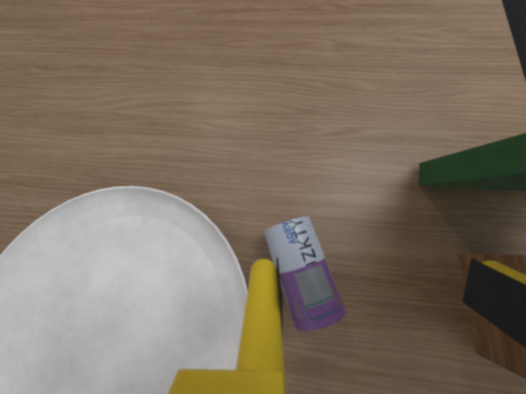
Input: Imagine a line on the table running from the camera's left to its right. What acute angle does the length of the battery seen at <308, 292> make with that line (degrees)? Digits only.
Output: 72
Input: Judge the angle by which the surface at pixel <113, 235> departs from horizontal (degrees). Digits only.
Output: 0
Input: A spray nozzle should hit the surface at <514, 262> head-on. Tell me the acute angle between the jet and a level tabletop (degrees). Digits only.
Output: 0
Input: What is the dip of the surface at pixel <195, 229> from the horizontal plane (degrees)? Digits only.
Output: 21
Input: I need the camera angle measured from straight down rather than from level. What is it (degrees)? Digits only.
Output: 16
